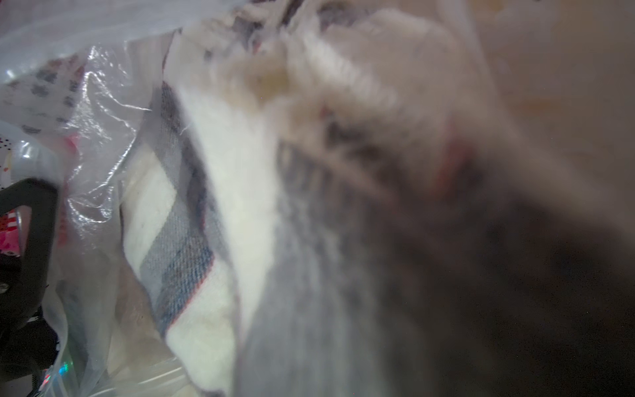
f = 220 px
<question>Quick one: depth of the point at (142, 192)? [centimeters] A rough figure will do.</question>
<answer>12 cm.</answer>
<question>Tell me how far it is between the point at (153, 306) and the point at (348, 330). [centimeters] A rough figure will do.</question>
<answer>10 cm.</answer>
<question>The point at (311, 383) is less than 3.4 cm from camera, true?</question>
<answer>No.</answer>
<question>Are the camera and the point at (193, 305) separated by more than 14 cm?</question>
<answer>No.</answer>
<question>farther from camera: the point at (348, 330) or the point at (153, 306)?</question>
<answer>The point at (153, 306).</answer>
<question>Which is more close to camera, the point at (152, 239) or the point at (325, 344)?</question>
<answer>The point at (325, 344).</answer>
